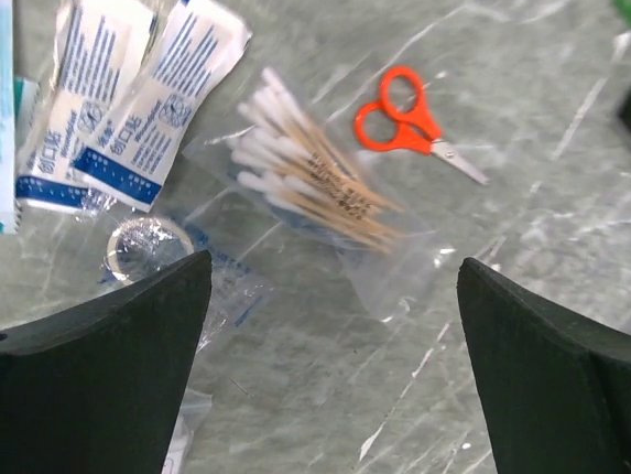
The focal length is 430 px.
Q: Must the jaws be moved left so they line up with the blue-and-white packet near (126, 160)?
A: yes
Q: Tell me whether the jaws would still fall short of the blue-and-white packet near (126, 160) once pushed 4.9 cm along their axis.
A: no
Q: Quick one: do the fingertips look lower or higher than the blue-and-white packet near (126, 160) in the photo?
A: lower
